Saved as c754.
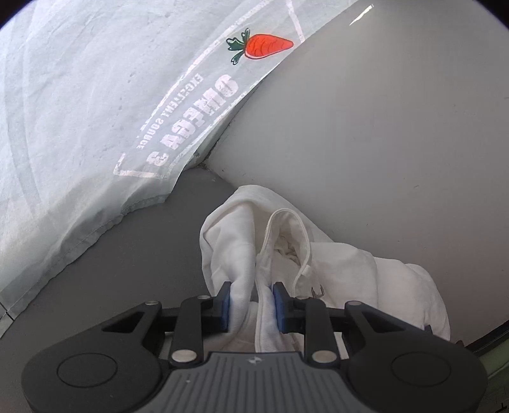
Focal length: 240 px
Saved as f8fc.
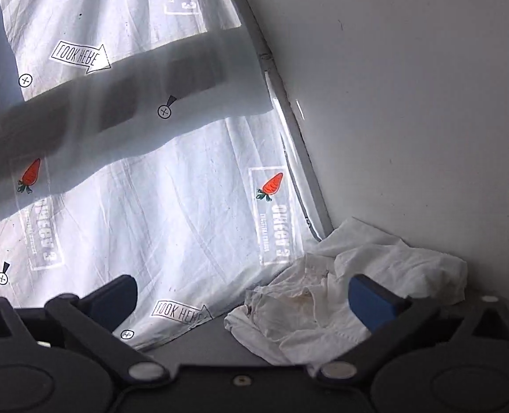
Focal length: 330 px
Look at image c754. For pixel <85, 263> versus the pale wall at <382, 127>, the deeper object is the pale wall at <382, 127>.
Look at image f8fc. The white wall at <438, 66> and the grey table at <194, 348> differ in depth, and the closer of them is the white wall.
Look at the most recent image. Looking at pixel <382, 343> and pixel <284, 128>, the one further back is pixel <284, 128>.
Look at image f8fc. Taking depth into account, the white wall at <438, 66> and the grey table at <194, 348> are 599 mm apart.
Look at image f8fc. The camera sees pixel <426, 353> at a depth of 57 mm.
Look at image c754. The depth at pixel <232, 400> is 43 mm.
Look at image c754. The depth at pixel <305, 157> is 274 mm.
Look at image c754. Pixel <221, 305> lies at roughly 99 mm from the camera.
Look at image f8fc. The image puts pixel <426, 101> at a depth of 363 mm.
